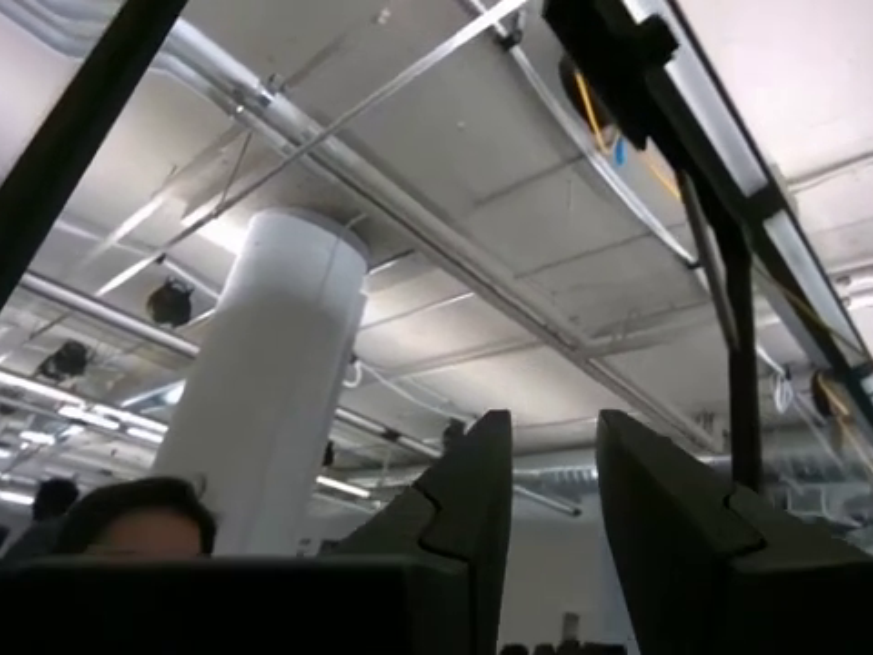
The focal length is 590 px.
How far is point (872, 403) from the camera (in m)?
2.647
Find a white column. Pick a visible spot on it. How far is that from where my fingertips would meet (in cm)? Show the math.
Where the fingertips would meet: at (563, 430), depth ~ 10.9 cm
White column: at (246, 437), depth ~ 255.8 cm
Forward = object depth - fingertip depth = 255.8 - 10.9 = 244.9 cm
Right of the fingertips ~ -114.3 cm
Down from the fingertips ~ 44.8 cm
Distance = sqrt(forward**2 + right**2 + down**2) = sqrt(244.9**2 + (-114.3)**2 + 44.8**2) = 273.9 cm
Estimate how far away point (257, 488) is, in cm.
249.0
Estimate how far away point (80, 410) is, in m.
4.877
